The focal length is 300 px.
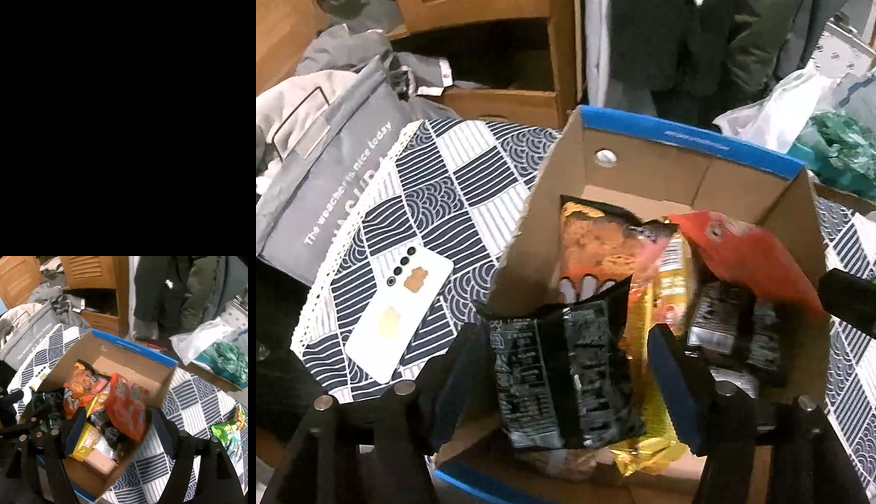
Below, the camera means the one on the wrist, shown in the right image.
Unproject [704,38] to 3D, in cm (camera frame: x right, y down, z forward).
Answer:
(23.5, -35.9, 37.7)

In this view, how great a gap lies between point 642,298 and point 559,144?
0.461 ft

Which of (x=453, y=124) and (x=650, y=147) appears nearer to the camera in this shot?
(x=650, y=147)

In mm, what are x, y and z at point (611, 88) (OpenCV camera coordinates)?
(98, -346, 570)

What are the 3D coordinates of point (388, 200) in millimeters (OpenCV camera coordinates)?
(-237, -68, 349)

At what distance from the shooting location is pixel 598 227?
227mm

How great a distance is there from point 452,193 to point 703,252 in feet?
0.97

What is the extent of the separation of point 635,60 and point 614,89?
6.02 inches

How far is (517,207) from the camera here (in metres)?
0.34

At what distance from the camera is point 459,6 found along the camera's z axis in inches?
18.17

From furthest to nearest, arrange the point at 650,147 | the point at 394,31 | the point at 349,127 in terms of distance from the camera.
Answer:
the point at 394,31 > the point at 349,127 > the point at 650,147

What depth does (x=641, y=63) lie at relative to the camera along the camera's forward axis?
1.395 ft

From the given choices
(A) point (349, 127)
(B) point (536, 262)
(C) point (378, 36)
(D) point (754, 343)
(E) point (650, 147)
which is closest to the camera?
(D) point (754, 343)

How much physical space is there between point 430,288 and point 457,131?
0.24 m

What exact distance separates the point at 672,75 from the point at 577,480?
22.61 inches

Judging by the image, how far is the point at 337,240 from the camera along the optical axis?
32.4cm

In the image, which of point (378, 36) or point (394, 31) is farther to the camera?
point (394, 31)

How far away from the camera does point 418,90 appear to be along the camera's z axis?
701 millimetres

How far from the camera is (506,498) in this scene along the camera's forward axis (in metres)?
0.12

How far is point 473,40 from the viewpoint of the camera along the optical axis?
0.70 metres

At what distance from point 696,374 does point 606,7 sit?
560mm

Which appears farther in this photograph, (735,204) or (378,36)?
(378,36)

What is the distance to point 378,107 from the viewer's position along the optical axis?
1.184 ft
